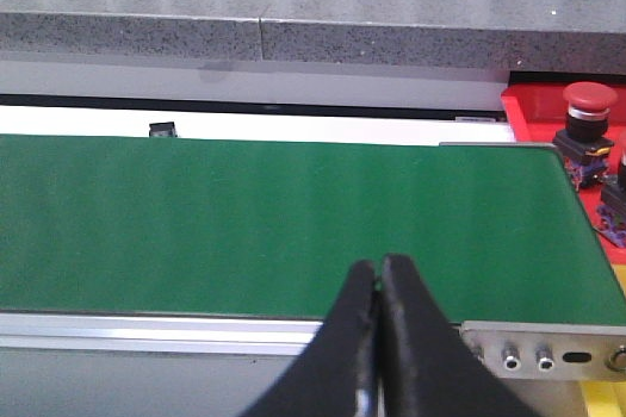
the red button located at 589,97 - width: 3.7 cm
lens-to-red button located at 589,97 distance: 41.6 cm
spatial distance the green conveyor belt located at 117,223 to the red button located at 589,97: 31.3 cm
